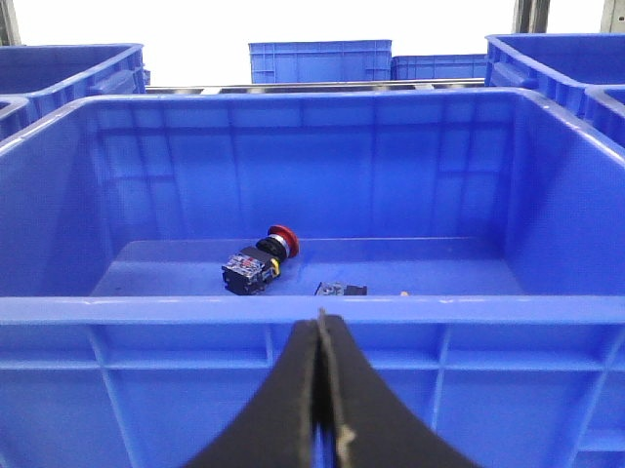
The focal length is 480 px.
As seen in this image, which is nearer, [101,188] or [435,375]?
[435,375]

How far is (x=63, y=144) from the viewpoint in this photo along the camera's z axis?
1.364 ft

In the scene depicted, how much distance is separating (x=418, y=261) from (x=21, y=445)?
36.3 cm

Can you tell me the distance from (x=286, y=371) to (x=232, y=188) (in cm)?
42.3

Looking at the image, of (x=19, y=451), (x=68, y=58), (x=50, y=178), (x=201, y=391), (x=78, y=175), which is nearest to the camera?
(x=201, y=391)

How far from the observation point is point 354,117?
45.9 cm

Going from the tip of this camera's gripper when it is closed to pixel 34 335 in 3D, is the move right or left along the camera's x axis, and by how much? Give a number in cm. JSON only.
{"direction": "left", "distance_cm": 11.2}

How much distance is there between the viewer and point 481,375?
0.199m

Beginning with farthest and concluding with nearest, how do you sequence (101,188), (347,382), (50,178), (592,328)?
(101,188)
(50,178)
(592,328)
(347,382)

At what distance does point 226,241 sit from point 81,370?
33.1 centimetres

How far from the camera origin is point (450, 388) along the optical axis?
0.202 metres

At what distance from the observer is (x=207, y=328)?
0.623ft

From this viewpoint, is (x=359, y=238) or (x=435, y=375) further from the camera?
(x=359, y=238)

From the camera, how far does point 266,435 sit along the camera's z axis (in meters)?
0.069

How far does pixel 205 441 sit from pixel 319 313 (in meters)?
0.117

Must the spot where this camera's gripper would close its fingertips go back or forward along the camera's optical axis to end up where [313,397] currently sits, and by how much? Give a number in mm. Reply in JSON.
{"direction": "back", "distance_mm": 34}

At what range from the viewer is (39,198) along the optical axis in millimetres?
379

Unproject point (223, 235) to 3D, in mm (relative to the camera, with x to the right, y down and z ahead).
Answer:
(-95, 14, 528)

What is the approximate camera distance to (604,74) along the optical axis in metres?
0.742

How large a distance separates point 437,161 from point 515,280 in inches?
5.29

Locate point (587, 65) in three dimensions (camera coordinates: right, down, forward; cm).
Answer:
(42.3, -24.0, 73.9)

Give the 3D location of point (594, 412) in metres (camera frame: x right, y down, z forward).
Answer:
(0.123, 0.083, 0.210)

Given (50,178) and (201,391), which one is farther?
(50,178)

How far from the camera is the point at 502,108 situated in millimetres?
453

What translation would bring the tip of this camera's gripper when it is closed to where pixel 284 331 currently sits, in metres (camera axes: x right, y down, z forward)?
(-0.013, 0.010, 0.071)

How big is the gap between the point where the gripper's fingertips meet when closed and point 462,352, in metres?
0.096

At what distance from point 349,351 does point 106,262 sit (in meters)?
0.449
